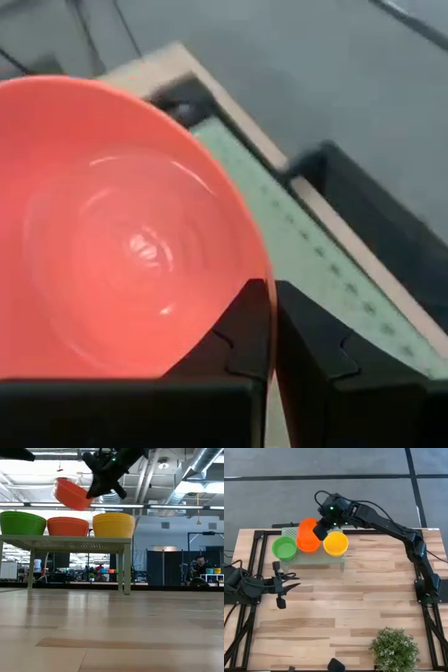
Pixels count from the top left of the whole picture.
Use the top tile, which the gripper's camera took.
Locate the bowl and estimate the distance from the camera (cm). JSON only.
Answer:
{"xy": [167, 267], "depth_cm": 14.5}

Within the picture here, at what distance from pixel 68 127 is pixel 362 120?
166.8 cm

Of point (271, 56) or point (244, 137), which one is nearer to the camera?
point (244, 137)

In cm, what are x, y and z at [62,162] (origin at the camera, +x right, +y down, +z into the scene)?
(-5.4, -2.1, 13.6)

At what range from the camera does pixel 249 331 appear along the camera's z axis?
0.243 feet

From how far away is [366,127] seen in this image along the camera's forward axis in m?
1.602

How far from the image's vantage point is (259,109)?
1.722 meters

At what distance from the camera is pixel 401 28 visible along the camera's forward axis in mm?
1899

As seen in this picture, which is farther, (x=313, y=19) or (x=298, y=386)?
(x=313, y=19)

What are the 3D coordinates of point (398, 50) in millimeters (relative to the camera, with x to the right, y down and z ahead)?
(795, -788, 1817)

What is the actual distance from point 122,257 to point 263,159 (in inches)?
14.30

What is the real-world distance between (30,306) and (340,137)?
1.582 metres

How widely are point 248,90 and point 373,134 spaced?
57.7cm

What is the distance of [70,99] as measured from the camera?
11.0cm

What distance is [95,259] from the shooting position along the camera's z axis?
0.148 m

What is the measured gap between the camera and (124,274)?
148 millimetres

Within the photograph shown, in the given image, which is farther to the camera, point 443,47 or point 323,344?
point 443,47

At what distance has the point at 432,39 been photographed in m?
1.832
